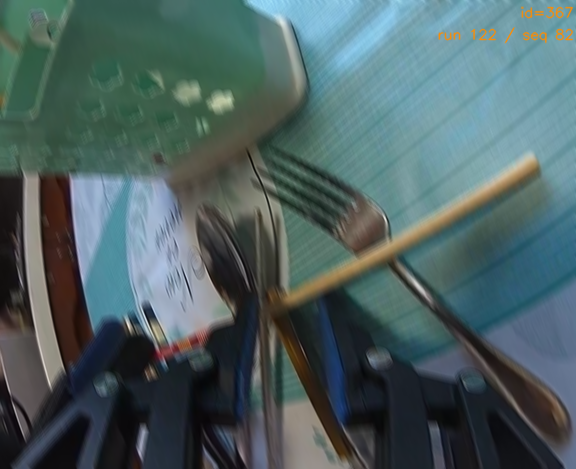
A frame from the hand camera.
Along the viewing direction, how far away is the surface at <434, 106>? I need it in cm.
Depth: 9.0 cm.
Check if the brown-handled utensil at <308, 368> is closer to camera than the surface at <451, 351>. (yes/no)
No.
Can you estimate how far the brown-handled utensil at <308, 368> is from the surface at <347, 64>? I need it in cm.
Somewhere around 12.7 cm.
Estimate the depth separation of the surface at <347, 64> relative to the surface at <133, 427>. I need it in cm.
Close to 4.4 cm.
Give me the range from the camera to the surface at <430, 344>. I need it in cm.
Looks like 9.6 cm.
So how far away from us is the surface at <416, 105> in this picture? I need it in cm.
9.4 cm from the camera.
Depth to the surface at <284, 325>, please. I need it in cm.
The surface at <284, 325> sits about 13.3 cm away.
